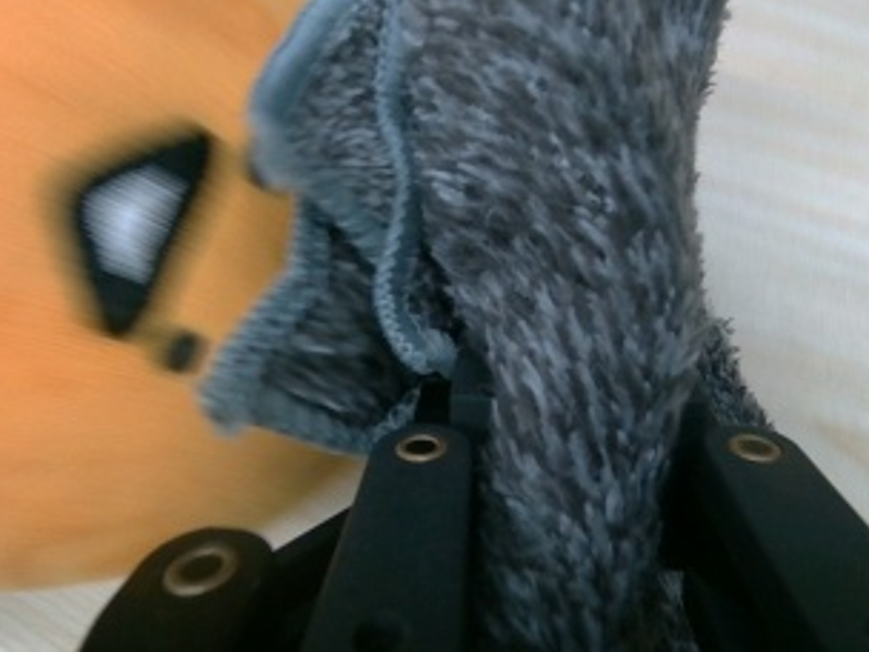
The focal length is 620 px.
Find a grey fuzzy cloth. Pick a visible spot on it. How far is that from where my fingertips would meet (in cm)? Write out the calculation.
Where the fingertips would meet: pixel (548, 344), depth: about 11.2 cm
Grey fuzzy cloth: pixel (475, 101), depth: about 7.8 cm
Forward = object depth - fingertip depth = 7.8 - 11.2 = -3.4 cm
Right of the fingertips: about -1.2 cm
Down from the fingertips: about -3.2 cm
Total distance = sqrt(forward^2 + right^2 + down^2) = sqrt((-3.4)^2 + (-1.2)^2 + (-3.2)^2) = 4.8 cm
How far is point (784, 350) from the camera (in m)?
0.147
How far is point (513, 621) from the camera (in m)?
0.070
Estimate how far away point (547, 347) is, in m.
0.074
